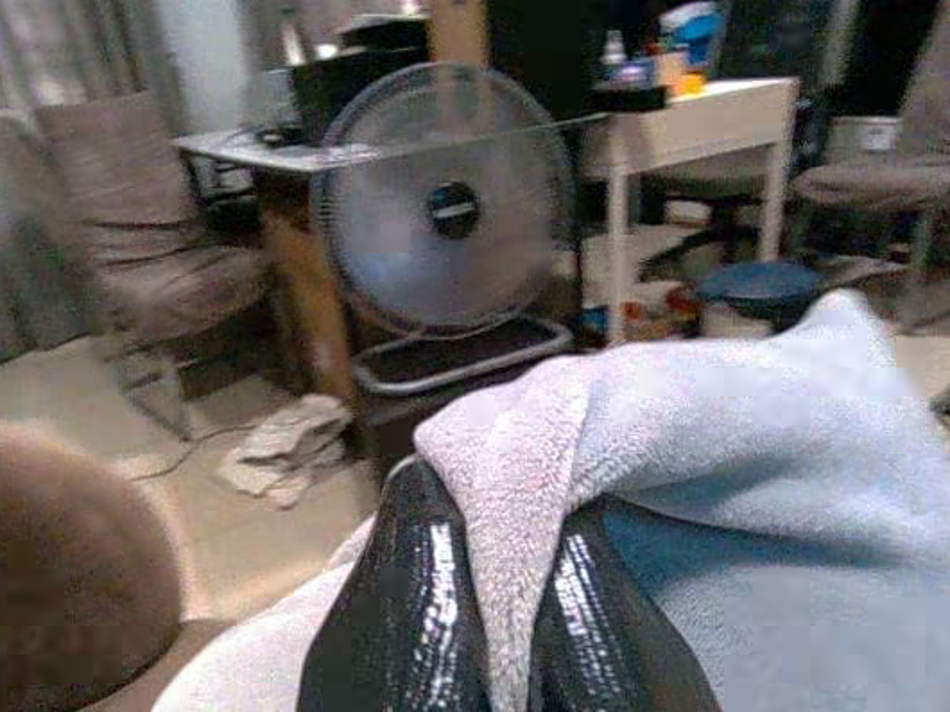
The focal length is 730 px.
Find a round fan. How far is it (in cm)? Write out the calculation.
Position in the image: (447, 228)
Endpoints: (328, 247), (566, 151)
Apparent size = sqrt((566 - 328)**2 + (247 - 151)**2) = 257 px
Actual size ~ 42.8 cm
Distance from the camera = focal length * actual size / apparent size = 730 * 42.8 / 257 = 121.6 cm
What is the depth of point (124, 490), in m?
0.679
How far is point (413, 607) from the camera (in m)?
0.063
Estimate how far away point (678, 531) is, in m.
0.104
